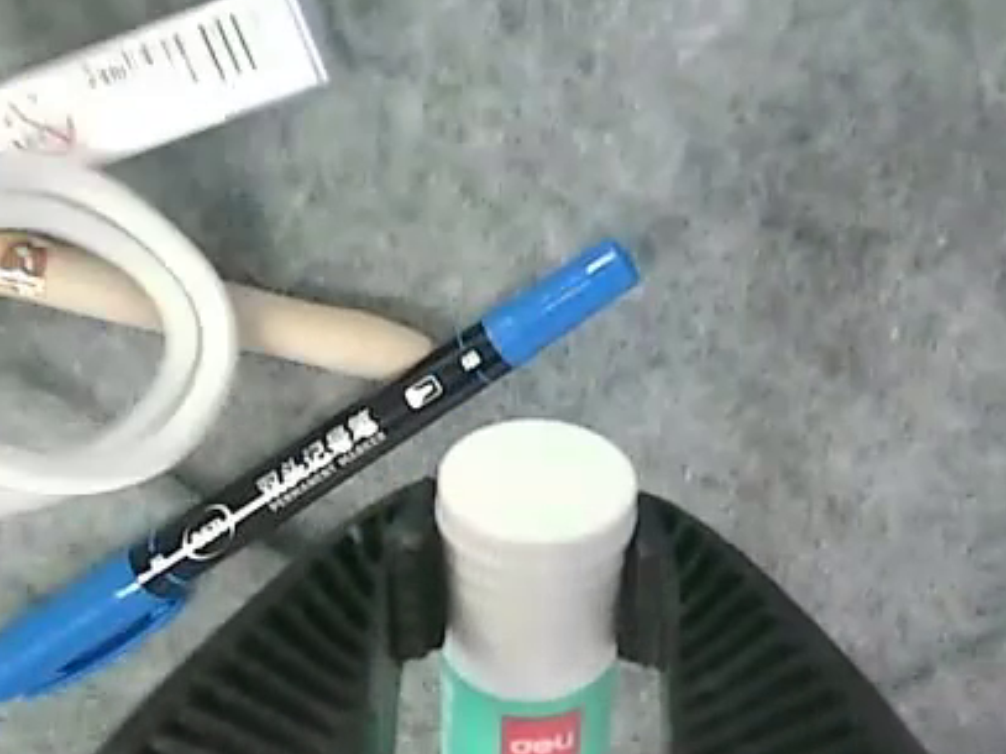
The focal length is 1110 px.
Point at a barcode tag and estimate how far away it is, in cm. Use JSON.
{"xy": [137, 75], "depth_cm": 17.5}
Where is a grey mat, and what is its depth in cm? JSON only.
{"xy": [980, 124], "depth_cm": 18.8}
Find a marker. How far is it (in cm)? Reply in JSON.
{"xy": [300, 470], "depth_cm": 19.7}
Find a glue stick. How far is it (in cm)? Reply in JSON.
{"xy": [522, 745], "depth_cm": 12.7}
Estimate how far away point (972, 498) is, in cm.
20.8
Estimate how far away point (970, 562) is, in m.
0.21
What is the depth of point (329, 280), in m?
0.20
